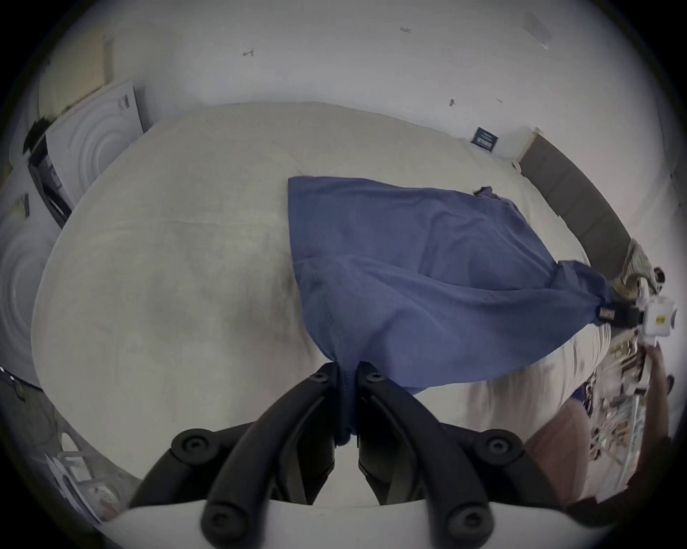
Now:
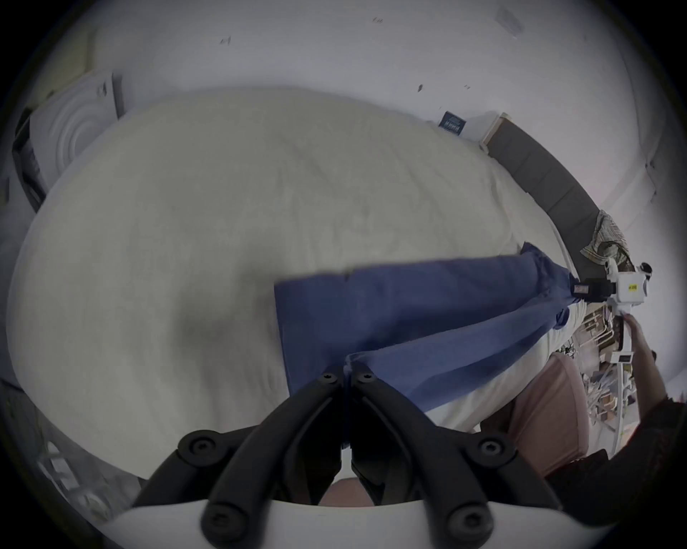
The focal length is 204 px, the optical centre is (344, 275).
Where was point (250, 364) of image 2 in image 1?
hidden
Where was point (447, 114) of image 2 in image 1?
[479, 130]
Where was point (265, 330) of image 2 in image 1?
hidden
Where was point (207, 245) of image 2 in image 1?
[229, 317]
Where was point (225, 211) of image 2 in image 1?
[246, 278]
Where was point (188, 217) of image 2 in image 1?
[210, 282]
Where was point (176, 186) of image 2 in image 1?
[197, 241]
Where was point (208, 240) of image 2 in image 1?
[229, 311]
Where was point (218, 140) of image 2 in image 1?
[238, 181]
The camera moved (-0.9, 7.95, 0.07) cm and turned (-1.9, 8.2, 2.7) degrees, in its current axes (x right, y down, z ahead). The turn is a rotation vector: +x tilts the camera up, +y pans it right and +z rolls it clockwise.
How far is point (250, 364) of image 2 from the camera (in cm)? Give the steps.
Match in image 1: hidden, so can't triangulate
Estimated depth ≈ 14.5 cm
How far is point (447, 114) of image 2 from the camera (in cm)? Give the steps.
Match in image 1: (479, 130)
Lens distortion: too large to triangulate
Estimated depth ≈ 85.6 cm
